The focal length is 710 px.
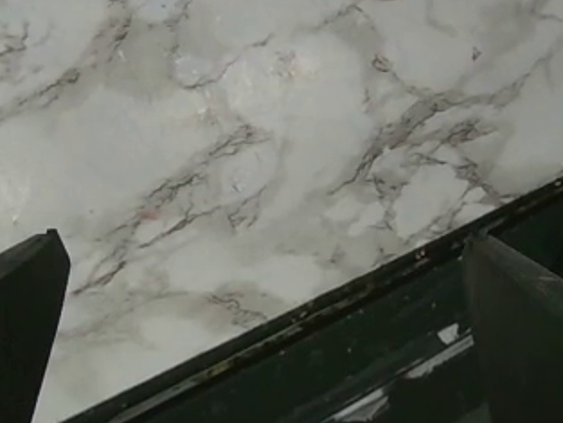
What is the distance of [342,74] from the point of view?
0.39 meters

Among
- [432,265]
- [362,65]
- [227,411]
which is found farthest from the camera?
[432,265]

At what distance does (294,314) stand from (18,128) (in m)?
0.19

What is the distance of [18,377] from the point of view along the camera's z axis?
0.416 feet

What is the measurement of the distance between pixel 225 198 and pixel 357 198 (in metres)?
0.08

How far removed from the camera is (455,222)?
1.512 feet

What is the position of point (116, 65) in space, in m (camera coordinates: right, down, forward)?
(-0.080, -0.071, 0.339)

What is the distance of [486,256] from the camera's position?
0.14 metres

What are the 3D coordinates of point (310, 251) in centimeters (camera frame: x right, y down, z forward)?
(1.7, 2.3, 41.9)

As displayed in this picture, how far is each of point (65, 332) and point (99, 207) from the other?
0.07 meters

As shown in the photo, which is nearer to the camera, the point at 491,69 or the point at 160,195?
the point at 160,195

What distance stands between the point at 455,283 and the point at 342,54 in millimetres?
183

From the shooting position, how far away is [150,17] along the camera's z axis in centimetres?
33.8

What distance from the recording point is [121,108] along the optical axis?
346 mm

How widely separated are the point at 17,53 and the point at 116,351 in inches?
6.49

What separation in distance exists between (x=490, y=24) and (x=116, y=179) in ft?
0.80

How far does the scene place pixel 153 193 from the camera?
367 mm

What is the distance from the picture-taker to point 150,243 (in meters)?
0.38

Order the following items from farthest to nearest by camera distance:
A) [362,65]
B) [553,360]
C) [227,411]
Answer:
[227,411] → [362,65] → [553,360]

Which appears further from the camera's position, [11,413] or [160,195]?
[160,195]

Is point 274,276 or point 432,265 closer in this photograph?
point 274,276

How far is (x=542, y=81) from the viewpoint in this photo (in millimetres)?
458

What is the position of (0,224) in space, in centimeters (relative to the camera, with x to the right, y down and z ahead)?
(-13.4, 0.6, 33.9)
